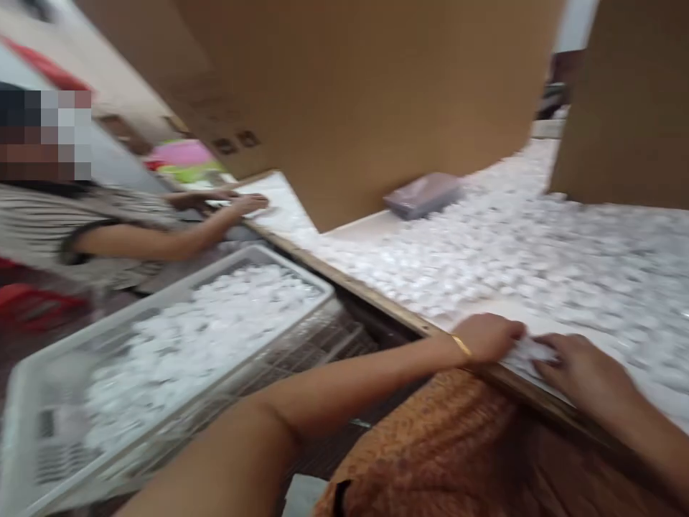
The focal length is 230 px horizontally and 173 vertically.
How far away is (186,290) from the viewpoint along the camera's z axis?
0.779 metres

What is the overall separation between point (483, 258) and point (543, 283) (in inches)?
4.47

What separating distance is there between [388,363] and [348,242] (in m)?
0.412

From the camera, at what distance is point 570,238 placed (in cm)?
38.1

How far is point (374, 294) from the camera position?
430 millimetres

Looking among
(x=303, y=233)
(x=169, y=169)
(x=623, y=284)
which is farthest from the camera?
(x=169, y=169)

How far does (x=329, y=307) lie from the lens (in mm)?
596

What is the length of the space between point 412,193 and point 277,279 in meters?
0.533

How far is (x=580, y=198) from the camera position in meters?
0.438

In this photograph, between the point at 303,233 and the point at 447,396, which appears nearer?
the point at 447,396

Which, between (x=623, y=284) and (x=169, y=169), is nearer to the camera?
(x=623, y=284)

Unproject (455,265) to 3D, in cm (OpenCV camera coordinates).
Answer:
(22.3, 2.0, 42.9)

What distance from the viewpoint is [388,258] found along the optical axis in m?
0.503

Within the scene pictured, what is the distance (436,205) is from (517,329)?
45.3 cm

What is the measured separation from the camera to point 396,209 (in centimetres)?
59.5

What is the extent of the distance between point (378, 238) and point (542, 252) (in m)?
0.353

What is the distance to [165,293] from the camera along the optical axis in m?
0.767

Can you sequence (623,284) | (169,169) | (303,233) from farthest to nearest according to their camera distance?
(169,169), (303,233), (623,284)

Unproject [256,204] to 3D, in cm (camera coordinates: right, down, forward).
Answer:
(-29.1, -24.3, 82.1)

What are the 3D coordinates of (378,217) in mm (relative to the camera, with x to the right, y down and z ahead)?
(98, -155, 635)

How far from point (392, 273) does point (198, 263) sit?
76.2cm

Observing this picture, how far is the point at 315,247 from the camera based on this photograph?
61.6 centimetres
